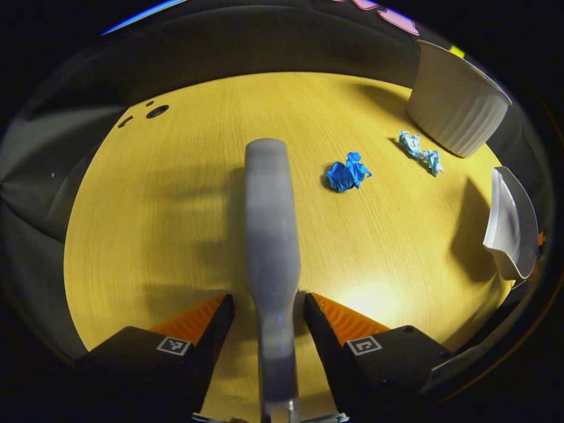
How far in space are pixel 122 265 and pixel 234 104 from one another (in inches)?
12.90

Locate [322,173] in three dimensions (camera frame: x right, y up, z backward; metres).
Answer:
(0.046, 0.048, -0.205)

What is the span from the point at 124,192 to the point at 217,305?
21.2 cm

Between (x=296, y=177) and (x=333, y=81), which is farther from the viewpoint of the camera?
(x=333, y=81)

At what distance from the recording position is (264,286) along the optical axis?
10.3 centimetres

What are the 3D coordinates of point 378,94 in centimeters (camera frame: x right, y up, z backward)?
(25.0, 33.3, -33.7)

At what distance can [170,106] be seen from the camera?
28.4cm

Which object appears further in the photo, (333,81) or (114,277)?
(333,81)

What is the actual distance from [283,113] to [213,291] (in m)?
0.29

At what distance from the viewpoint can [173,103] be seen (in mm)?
290

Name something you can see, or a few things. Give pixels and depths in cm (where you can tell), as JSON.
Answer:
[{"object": "white garbage bin", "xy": [454, 103]}, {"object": "broom", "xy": [272, 235], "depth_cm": 11.4}]

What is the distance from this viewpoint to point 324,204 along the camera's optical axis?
18.6cm

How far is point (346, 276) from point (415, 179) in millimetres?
179

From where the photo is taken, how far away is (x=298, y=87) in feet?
1.02

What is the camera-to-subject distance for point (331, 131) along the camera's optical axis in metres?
0.24

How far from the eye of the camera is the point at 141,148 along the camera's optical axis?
228 mm

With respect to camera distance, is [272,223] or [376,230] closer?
[272,223]

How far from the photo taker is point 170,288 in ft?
0.46
